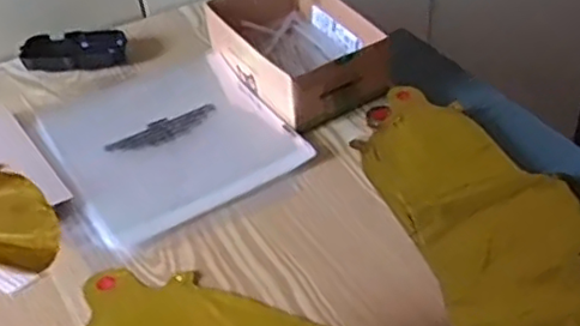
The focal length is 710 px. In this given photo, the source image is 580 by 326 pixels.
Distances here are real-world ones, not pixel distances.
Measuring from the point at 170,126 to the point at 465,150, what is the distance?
305 mm

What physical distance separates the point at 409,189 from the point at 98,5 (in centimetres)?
48.1

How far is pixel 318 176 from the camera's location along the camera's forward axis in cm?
70.2

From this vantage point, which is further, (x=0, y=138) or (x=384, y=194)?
(x=0, y=138)

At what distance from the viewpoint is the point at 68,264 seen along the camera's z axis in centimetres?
64.1

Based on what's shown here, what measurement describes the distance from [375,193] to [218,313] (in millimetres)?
191

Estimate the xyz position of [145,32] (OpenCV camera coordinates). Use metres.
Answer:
(-0.176, -0.161, 0.937)

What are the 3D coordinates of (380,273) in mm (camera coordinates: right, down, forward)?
(79, 95, 604)

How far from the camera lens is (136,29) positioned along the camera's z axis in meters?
0.95

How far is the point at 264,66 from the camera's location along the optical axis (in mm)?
735

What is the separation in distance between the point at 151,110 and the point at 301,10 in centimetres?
21.9

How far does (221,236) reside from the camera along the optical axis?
25.55 inches

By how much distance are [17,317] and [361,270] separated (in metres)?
0.28

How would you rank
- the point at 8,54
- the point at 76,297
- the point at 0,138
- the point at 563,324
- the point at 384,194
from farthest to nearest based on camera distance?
the point at 8,54 > the point at 0,138 > the point at 384,194 > the point at 76,297 > the point at 563,324

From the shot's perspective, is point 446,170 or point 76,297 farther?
point 446,170

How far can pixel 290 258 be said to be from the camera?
24.60 inches

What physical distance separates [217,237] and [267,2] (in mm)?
336

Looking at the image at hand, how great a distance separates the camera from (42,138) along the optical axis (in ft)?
2.48

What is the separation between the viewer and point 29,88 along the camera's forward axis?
0.85m

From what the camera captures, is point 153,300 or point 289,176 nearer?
point 153,300

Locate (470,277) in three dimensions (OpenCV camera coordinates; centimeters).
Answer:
(15.3, 9.7, 58.8)

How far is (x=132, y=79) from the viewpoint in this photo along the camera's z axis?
2.752ft

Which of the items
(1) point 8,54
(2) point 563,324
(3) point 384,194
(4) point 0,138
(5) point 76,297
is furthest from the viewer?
(1) point 8,54
